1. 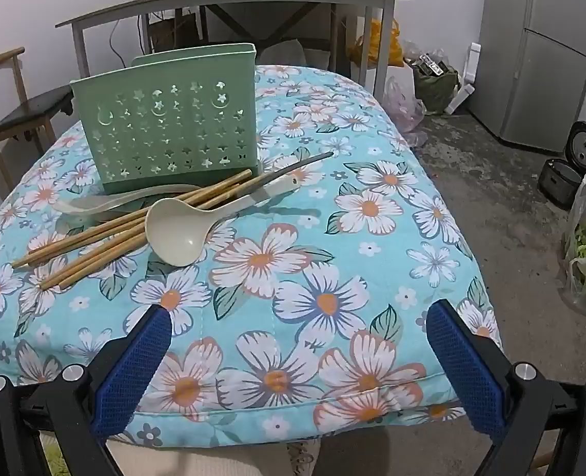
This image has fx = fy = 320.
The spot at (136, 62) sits 0.277 metres from the camera.
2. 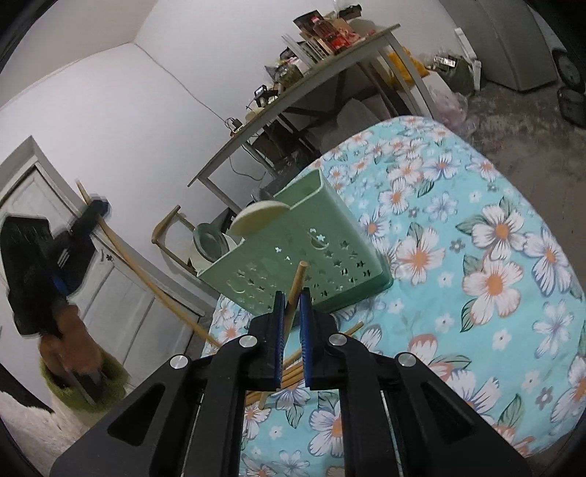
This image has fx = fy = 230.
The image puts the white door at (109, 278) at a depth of 1.225 metres.
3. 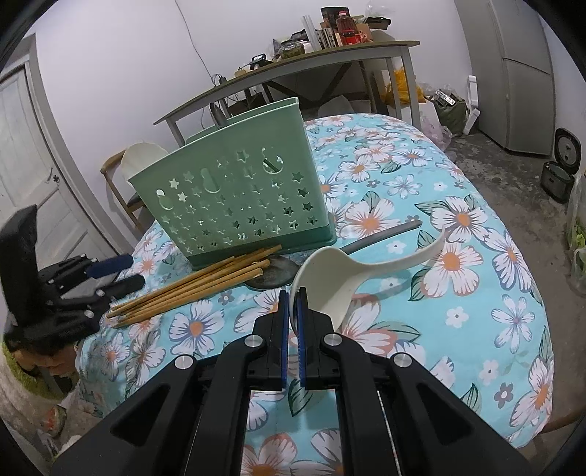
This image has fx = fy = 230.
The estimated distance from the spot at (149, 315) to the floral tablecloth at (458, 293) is 0.320 metres.
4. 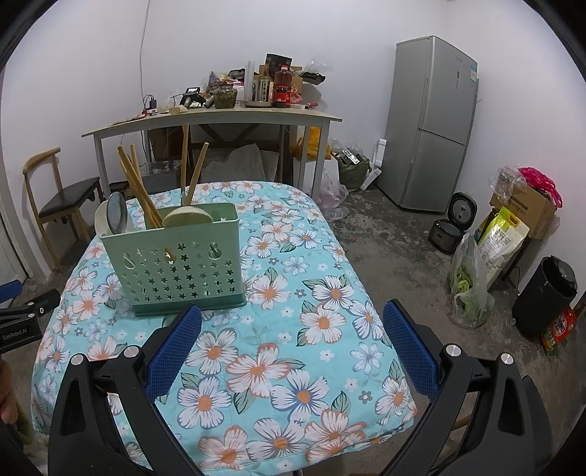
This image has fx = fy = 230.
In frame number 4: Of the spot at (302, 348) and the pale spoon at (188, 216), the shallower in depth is the pale spoon at (188, 216).
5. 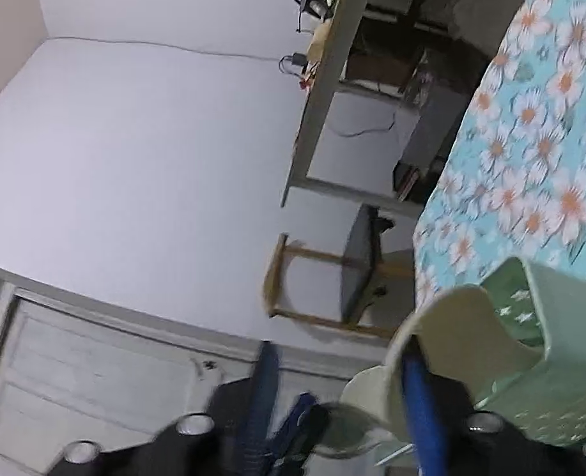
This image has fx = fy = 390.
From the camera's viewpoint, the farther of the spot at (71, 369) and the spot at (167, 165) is the spot at (167, 165).
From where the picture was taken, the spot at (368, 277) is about 1.257 metres away.
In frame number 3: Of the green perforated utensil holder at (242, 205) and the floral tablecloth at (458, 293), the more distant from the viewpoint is the green perforated utensil holder.
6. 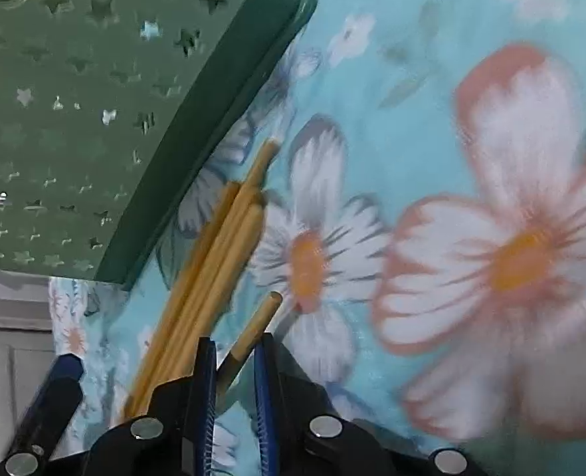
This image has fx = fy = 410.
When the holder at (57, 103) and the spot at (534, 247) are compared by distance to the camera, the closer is the spot at (534, 247).
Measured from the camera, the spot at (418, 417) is 0.094 metres away.
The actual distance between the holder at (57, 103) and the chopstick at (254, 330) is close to 0.117 metres.
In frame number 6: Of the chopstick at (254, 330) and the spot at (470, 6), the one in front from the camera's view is the spot at (470, 6).
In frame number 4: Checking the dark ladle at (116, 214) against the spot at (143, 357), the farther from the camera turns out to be the dark ladle at (116, 214).
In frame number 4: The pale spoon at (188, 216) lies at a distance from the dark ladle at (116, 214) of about 0.135 metres.
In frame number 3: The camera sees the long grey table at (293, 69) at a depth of 0.651 metres.
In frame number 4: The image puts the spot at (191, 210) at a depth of 0.226 metres.
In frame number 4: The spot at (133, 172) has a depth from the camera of 0.236 metres.
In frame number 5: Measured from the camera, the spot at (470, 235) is 0.455 metres away.
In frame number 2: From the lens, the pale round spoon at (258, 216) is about 0.194 metres away.
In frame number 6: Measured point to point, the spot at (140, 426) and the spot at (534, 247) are 0.092 metres apart.
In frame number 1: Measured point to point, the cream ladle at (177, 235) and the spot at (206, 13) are 2.065 metres apart.
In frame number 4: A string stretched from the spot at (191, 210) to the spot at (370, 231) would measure 1.471 metres.
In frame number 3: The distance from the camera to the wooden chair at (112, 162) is 1.031 metres.
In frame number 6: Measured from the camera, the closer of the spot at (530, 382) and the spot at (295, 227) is the spot at (530, 382).
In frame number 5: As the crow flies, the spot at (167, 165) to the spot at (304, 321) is 1.031 metres.
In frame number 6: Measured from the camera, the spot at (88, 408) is 0.289 metres away.
